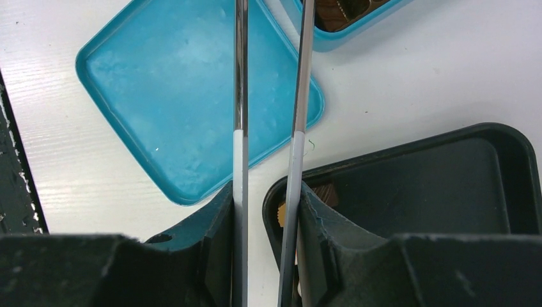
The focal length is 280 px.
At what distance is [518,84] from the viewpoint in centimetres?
24.3

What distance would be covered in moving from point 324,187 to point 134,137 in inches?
7.76

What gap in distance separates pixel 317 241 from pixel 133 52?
0.867 feet

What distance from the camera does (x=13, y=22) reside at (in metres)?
0.27

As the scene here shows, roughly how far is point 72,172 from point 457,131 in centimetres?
38.2

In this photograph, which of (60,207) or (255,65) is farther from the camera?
(60,207)

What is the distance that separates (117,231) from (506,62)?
416 mm

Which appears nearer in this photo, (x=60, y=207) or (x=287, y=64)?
(x=287, y=64)

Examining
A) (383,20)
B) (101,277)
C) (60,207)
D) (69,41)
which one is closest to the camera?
(101,277)

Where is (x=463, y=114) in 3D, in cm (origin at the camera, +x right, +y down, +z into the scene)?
(17.8, -3.6, 25.1)

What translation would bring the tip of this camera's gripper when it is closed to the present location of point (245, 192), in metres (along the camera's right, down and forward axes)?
(-0.009, -0.001, -0.033)

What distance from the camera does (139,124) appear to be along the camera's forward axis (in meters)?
0.28

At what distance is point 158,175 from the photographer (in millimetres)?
286

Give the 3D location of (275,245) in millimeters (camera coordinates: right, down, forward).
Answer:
(5, 88, 269)

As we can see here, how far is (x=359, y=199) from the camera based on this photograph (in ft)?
0.90

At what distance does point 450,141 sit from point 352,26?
0.465 ft

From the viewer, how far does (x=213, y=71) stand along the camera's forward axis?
0.26 metres

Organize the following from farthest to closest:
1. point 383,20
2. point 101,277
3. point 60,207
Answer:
point 60,207 → point 383,20 → point 101,277

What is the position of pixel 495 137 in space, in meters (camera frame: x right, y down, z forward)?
(0.199, -0.015, 0.241)

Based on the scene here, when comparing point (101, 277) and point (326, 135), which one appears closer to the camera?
point (101, 277)

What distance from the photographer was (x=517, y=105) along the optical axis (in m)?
0.25

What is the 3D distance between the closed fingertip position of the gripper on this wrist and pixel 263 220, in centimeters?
12.6

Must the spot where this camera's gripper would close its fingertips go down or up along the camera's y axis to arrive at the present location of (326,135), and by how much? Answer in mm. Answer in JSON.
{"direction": "up", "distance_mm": 35}

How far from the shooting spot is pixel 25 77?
0.28m

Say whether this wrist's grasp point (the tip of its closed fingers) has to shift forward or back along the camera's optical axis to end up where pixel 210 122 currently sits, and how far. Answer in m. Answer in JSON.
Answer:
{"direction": "forward", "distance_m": 0.122}

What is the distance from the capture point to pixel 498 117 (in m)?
0.25

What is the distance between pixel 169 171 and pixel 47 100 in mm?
146
